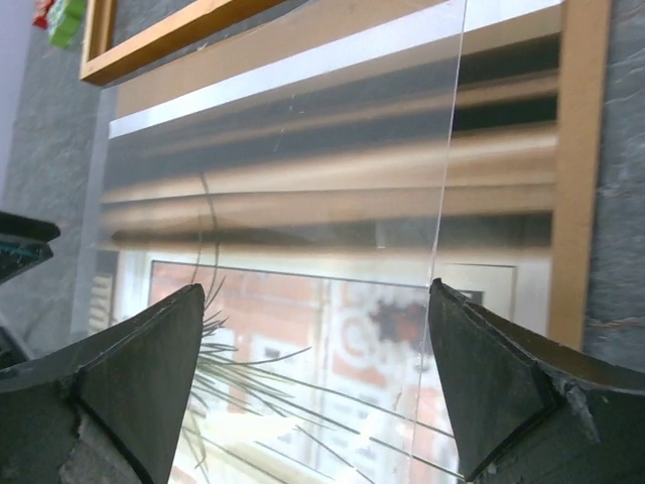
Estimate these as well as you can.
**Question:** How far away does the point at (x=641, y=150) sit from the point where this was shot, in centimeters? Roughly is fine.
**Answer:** around 15cm

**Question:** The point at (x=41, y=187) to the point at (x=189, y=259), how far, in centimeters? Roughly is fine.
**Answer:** around 37cm

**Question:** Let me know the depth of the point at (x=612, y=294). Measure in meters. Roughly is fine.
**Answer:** around 0.15m

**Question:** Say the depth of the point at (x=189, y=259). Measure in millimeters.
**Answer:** around 312mm

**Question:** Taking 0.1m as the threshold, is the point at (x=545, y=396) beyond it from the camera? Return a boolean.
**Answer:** false

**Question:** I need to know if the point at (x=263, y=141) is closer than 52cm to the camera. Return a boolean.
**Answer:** true

